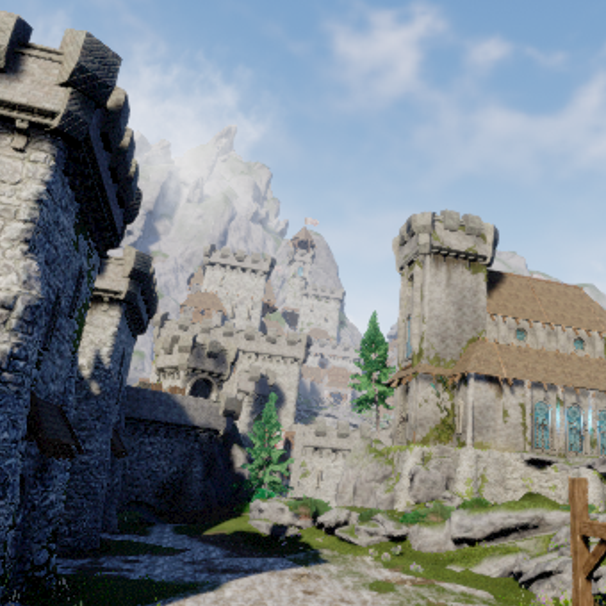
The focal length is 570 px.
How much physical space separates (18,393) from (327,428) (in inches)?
2379

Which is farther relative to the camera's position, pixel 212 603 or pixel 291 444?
pixel 291 444

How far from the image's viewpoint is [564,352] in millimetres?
49705

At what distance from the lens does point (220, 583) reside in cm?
2482

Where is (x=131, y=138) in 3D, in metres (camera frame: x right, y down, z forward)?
(-6.61, -6.49, 22.74)

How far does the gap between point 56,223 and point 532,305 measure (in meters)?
43.7

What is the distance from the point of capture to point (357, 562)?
3232 centimetres

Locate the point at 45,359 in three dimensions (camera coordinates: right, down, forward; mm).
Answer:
(-8655, 1865, 20504)

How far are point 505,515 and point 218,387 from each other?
36413 mm

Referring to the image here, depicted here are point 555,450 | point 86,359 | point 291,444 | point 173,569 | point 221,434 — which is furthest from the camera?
point 291,444

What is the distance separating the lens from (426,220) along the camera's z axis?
4969 cm

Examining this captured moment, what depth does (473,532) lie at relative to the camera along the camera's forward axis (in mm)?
31828

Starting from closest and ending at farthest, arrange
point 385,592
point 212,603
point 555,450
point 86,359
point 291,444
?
point 212,603 < point 385,592 < point 86,359 < point 555,450 < point 291,444

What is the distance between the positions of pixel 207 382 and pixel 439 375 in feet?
84.7

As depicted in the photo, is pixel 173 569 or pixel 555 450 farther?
pixel 555 450

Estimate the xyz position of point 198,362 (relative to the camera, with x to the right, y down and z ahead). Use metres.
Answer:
(-10.33, 5.99, 60.01)

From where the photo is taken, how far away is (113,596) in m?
22.4

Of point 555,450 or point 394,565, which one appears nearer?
point 394,565

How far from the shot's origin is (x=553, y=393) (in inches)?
1787

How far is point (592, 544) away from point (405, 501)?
1817cm

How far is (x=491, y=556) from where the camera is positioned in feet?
99.3

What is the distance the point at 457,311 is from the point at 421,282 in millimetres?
4039

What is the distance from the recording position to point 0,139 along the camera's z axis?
17338 millimetres
